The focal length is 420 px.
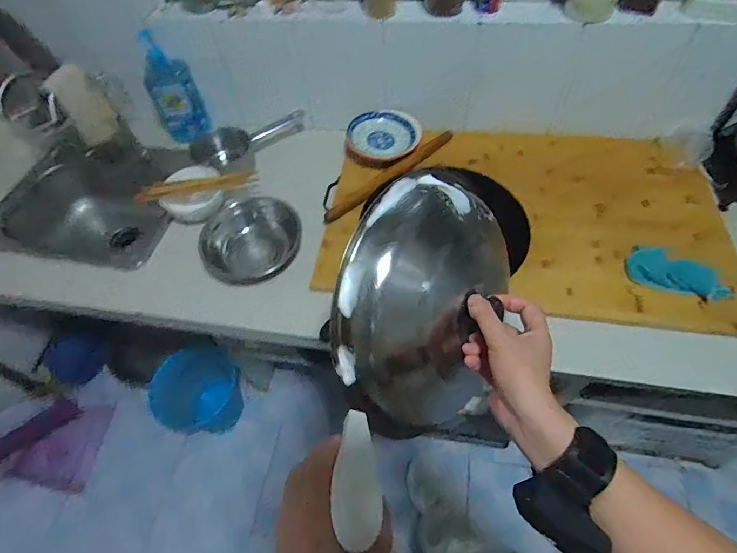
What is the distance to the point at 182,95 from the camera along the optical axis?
1.038 meters

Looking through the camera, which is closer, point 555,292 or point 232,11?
point 555,292

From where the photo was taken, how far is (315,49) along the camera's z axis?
98.6cm

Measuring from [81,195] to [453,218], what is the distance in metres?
1.130

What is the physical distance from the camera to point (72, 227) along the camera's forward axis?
113.3 centimetres

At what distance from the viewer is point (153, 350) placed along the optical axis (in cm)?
157.5

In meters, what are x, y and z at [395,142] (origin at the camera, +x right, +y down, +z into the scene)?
(0.064, -0.323, 0.996)

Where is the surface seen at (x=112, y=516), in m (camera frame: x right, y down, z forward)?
(-0.783, 0.727, 1.322)

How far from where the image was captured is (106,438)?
1.409 meters

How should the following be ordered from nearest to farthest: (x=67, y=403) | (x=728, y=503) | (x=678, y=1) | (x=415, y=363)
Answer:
(x=415, y=363) < (x=678, y=1) < (x=728, y=503) < (x=67, y=403)

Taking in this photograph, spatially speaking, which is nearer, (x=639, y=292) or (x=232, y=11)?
(x=639, y=292)

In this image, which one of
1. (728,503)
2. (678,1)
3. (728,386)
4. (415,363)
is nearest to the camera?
(415,363)

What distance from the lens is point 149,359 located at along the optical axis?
1.554 meters

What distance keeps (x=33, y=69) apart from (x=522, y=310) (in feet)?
4.097

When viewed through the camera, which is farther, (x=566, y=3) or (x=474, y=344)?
(x=566, y=3)

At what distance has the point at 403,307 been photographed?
41.4 centimetres

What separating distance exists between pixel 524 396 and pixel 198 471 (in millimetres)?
1305

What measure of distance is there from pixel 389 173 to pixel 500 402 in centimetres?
71.0

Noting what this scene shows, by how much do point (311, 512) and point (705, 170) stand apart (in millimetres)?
1095

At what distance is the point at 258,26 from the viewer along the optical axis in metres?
0.962

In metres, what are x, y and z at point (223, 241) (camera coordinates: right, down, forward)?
(-0.298, -0.074, 0.862)

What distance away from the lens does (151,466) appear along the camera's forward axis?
1.370 meters

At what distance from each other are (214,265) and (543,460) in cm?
70.0
